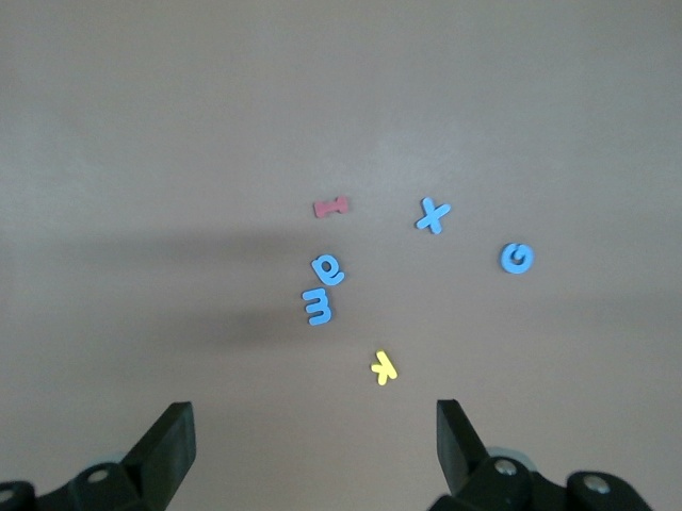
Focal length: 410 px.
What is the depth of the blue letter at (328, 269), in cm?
43.6
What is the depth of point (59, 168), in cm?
41.8
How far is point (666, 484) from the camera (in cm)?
47.3
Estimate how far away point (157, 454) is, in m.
0.119
